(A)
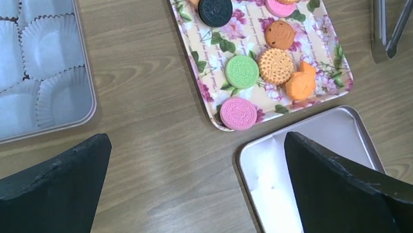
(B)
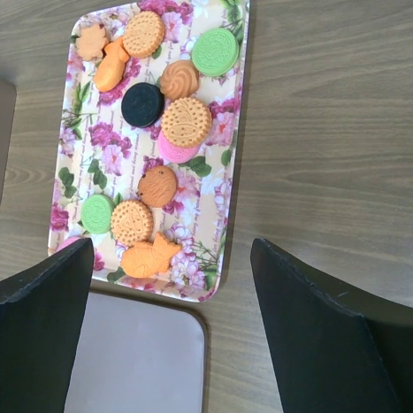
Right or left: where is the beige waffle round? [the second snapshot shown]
left
